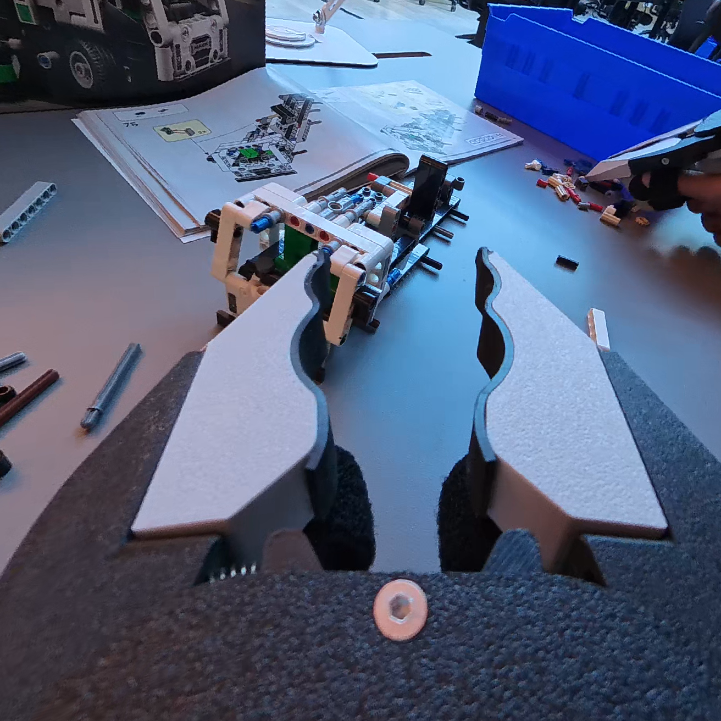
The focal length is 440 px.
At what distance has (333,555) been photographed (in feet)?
0.563

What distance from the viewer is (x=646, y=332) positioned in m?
0.275

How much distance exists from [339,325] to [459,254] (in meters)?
0.147

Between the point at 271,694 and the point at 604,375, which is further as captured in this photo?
the point at 604,375

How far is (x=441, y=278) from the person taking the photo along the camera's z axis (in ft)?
0.922

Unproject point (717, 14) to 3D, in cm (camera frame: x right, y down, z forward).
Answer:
(24.7, -23.9, 24.9)

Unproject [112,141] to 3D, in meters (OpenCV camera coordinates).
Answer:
(-0.178, -0.164, 0.326)

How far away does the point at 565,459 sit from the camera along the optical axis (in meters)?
0.071

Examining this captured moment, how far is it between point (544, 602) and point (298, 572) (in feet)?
0.094

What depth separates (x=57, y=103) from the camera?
34.1 cm

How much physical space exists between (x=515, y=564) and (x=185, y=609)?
0.040 m

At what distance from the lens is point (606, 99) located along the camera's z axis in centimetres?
40.5

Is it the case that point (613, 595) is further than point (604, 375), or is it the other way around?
point (604, 375)

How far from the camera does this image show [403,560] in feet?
0.574

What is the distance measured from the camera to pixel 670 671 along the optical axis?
4.7cm

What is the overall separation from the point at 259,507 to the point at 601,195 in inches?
17.89

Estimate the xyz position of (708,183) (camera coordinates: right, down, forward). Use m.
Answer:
(0.281, -0.143, 0.309)

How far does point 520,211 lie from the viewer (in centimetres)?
35.3

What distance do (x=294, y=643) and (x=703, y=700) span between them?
0.135 ft

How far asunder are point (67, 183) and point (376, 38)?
21.95 inches
